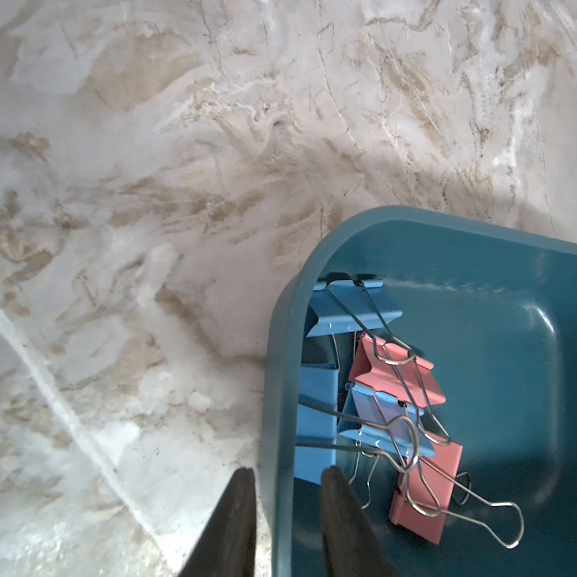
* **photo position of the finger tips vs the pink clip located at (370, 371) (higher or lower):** lower
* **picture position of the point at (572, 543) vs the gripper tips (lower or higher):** lower
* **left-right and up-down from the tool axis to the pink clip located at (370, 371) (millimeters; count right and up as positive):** 41, -21
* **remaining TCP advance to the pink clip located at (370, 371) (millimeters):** 72
